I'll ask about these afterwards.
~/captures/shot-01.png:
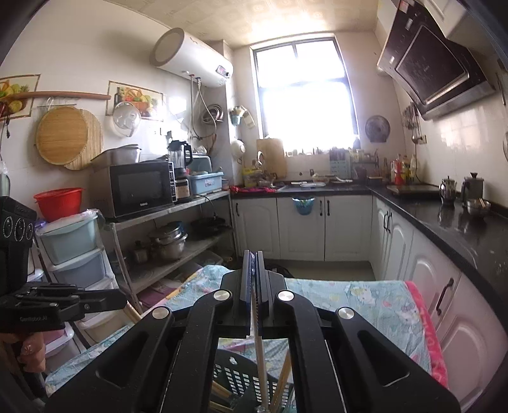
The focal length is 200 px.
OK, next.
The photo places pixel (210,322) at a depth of 0.06 meters.
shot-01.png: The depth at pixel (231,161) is 2.03 meters.
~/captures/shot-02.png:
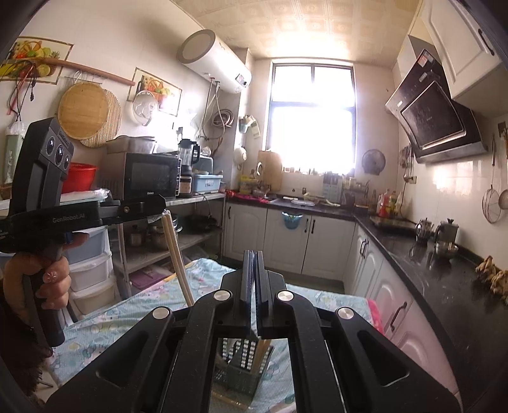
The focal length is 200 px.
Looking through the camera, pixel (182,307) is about 0.53 meters away.
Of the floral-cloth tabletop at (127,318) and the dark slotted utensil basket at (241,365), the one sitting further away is the floral-cloth tabletop.
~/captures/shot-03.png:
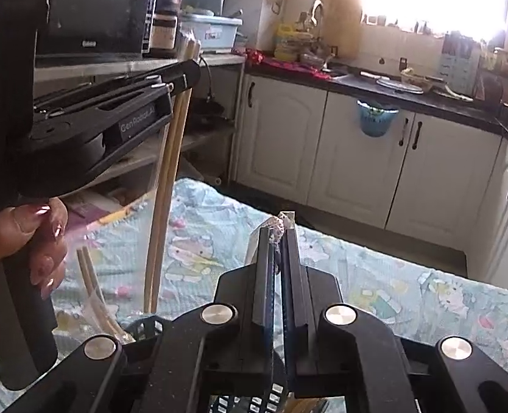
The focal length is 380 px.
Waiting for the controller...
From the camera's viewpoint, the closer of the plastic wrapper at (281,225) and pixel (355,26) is the plastic wrapper at (281,225).
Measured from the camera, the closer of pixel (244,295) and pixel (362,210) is pixel (244,295).
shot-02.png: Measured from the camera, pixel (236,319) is 0.07 meters away.
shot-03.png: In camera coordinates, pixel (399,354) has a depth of 0.07 meters.
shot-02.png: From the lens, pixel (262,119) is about 2.28 meters away.
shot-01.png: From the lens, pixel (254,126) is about 2.16 meters away.
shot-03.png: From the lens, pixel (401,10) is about 1.84 meters away.
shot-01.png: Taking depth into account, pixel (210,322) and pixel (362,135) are 2.18 meters apart.
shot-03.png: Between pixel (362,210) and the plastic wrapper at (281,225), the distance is 1.71 meters.
